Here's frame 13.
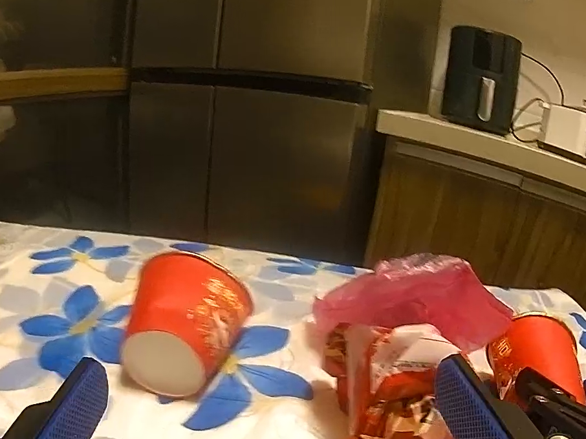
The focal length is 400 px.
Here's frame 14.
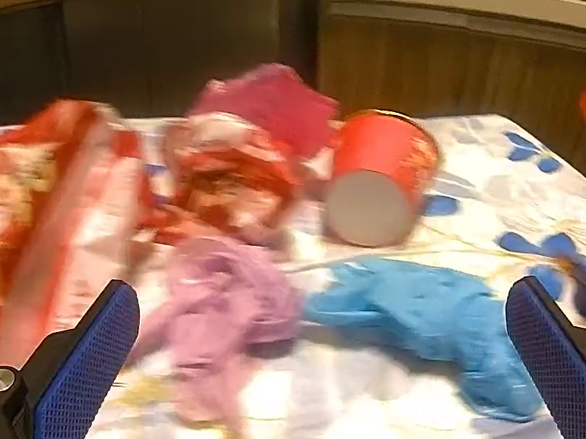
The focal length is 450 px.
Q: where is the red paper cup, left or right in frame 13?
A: Left
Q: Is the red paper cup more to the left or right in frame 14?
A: Right
